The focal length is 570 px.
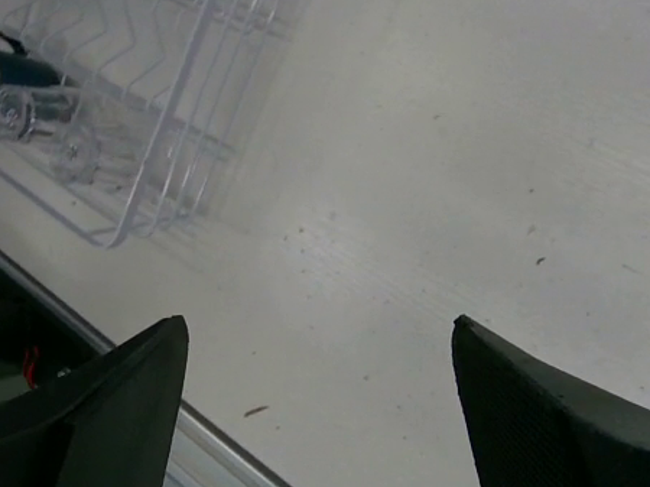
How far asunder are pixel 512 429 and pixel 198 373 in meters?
0.43

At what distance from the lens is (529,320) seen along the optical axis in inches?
14.84

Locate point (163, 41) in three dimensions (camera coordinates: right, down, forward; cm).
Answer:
(-14.3, -17.9, 49.9)

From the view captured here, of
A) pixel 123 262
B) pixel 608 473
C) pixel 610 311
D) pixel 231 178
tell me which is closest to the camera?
pixel 608 473

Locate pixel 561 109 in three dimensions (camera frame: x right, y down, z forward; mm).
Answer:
(152, -86, 364)

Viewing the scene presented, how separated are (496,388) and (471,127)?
305 millimetres

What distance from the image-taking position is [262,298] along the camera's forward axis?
46.5cm

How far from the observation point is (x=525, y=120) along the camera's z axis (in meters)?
0.37

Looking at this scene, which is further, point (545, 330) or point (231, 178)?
point (231, 178)

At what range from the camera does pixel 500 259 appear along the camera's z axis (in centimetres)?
38.3

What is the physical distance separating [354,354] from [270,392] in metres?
0.08

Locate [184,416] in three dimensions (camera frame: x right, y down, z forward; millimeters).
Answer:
(-125, 153, 502)

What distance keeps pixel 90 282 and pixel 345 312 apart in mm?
270

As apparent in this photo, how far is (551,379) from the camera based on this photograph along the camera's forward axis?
98 mm

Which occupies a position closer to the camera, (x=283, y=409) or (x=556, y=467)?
(x=556, y=467)

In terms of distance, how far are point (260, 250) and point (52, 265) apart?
24.8 centimetres

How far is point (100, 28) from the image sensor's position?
530 millimetres

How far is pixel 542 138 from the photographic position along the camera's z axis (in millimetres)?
369

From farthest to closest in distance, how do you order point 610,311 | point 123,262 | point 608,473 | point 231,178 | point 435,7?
point 123,262, point 231,178, point 435,7, point 610,311, point 608,473

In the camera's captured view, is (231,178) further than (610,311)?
Yes

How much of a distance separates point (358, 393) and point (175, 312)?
182 millimetres

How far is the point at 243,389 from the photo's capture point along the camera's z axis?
477mm

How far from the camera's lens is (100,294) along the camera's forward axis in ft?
1.78
